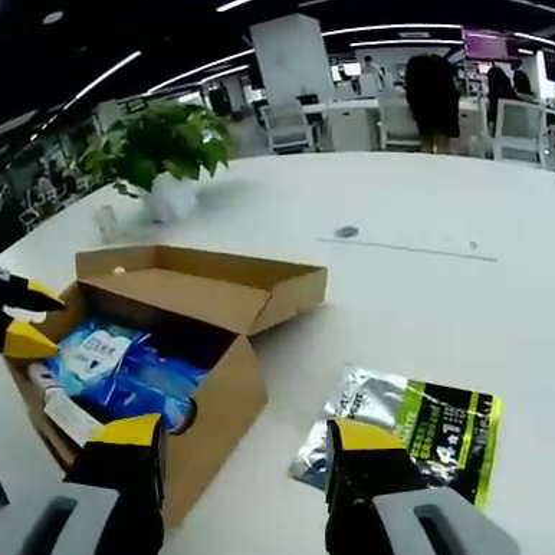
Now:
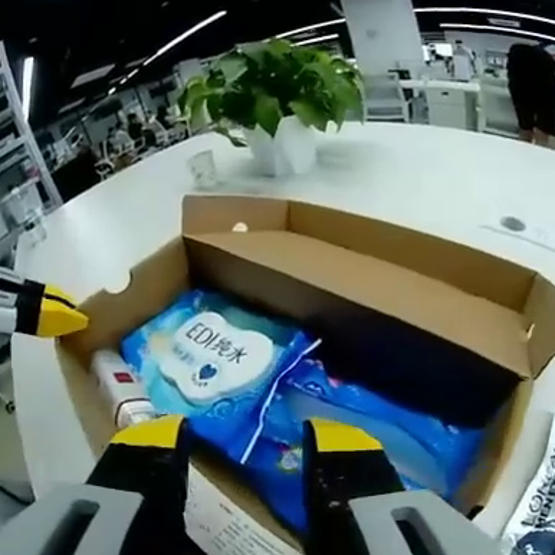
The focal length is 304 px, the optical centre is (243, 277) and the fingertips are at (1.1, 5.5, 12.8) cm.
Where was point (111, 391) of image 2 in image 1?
[39, 385]
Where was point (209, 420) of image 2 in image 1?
[91, 389]
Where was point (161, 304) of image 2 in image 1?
[69, 328]
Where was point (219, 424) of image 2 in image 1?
[95, 389]
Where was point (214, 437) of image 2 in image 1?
[93, 396]
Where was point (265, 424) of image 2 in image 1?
[117, 384]
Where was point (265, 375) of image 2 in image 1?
[124, 361]
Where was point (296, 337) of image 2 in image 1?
[138, 334]
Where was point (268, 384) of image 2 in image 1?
[118, 363]
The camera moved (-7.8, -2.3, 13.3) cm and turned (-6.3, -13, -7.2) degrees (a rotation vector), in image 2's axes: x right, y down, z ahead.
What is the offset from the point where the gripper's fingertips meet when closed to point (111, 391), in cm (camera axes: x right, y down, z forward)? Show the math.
Match in image 1: (39, 385)
Lens distortion: too large to triangulate
Estimated depth ≈ 20.9 cm
Right of the camera ≈ -10.3 cm
Down from the camera ≈ 8.9 cm
Offset = (right, down, depth) - fingertips = (-10.3, 8.9, 20.9) - (1.1, 5.5, 12.8) = (-11.4, 3.4, 8.1) cm
Between the fingers? no
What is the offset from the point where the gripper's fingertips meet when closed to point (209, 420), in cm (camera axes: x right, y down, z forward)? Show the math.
Match in image 1: (91, 389)
Lens distortion: too large to triangulate
Estimated depth ≈ 17.4 cm
Right of the camera ≈ -2.1 cm
Down from the camera ≈ 8.9 cm
Offset = (right, down, depth) - fingertips = (-2.1, 8.9, 17.4) - (1.1, 5.5, 12.8) = (-3.2, 3.4, 4.6) cm
Between the fingers? no
